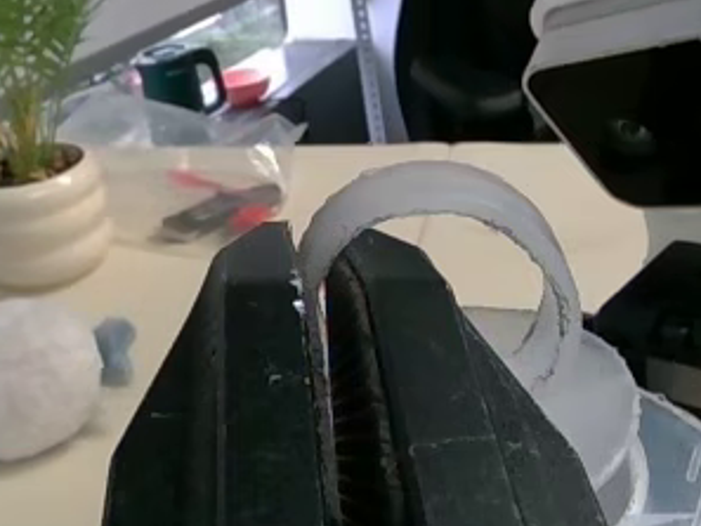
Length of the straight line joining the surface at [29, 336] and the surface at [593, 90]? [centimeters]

33.8 centimeters

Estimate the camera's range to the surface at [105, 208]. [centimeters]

61.1 centimeters

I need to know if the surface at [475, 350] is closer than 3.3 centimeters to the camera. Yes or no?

no

